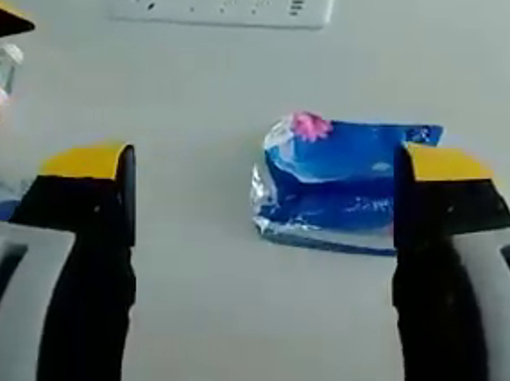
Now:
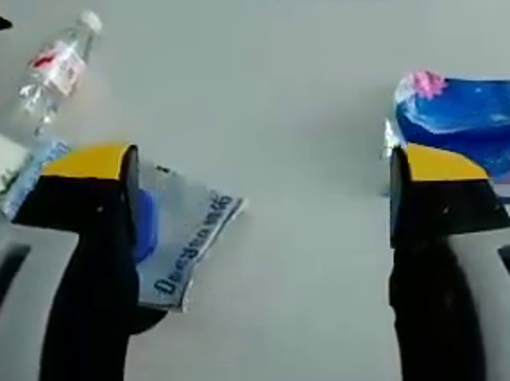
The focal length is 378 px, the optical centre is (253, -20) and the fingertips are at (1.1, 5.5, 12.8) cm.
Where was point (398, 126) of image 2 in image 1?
[268, 172]
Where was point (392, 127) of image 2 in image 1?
[261, 174]
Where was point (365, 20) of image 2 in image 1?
[261, 56]
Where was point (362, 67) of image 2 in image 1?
[250, 106]
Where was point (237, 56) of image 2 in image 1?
[137, 90]
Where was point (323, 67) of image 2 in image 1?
[212, 104]
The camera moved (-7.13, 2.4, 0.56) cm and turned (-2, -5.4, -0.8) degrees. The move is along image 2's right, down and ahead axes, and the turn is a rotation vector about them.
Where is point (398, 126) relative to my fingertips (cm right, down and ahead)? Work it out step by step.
Same point in image 1: (268, 172)
Lens distortion: too large to triangulate
Depth by eye ~ 24.4 cm
Right of the camera ~ 10.5 cm
Down from the camera ~ 10.5 cm
From the fingertips = (right, down, depth) - fingertips = (10.5, 10.5, 24.4) - (1.1, 5.5, 12.8) = (9.4, 5.0, 11.6) cm
Between the fingers? no
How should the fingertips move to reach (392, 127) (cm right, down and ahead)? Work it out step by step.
Same point in image 1: (261, 174)
Lens distortion: too large to triangulate
Depth by eye ~ 24.3 cm
Right of the camera ~ 10.0 cm
Down from the camera ~ 10.6 cm
From the fingertips = (right, down, depth) - fingertips = (10.0, 10.6, 24.3) - (1.1, 5.5, 12.8) = (8.9, 5.1, 11.5) cm
Between the fingers? no
